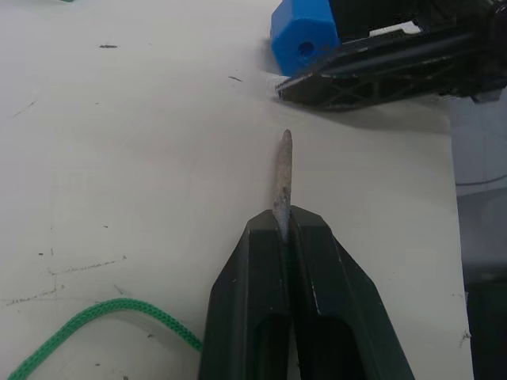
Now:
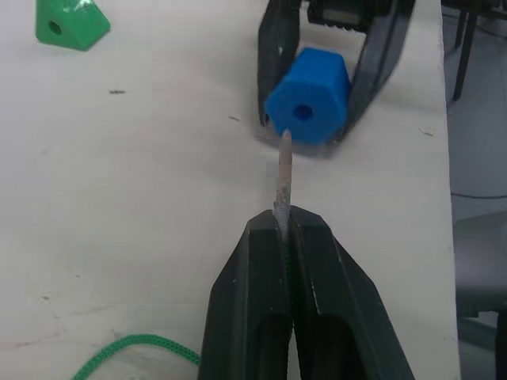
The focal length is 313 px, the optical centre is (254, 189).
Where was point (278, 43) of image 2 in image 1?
out of view
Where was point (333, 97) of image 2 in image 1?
moved
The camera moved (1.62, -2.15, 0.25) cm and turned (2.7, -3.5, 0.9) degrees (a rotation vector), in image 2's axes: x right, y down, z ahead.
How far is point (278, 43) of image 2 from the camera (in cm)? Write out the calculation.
In image 1: out of view, so can't triangulate
Depth ≈ 13.9 cm
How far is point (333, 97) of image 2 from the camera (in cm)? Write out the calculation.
In image 1: it moved, so can't triangulate
Depth ≈ 12.2 cm
